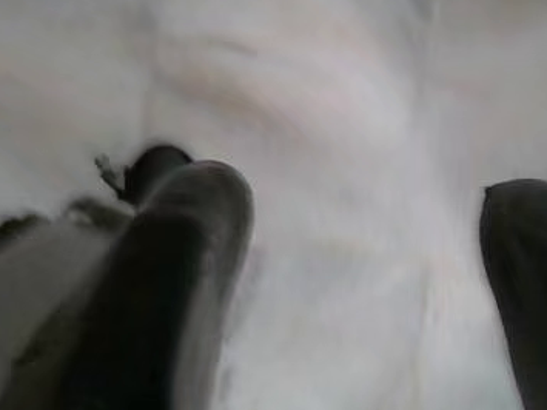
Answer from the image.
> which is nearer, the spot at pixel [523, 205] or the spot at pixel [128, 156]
The spot at pixel [523, 205]
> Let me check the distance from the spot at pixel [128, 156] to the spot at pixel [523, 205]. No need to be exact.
0.58 m
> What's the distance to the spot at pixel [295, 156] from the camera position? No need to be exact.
0.65 m
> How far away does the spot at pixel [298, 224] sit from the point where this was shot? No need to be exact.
0.66 m
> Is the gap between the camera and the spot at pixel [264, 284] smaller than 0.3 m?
No
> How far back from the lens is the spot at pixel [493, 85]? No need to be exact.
0.65 m
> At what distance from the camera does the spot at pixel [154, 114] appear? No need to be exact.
0.63 m
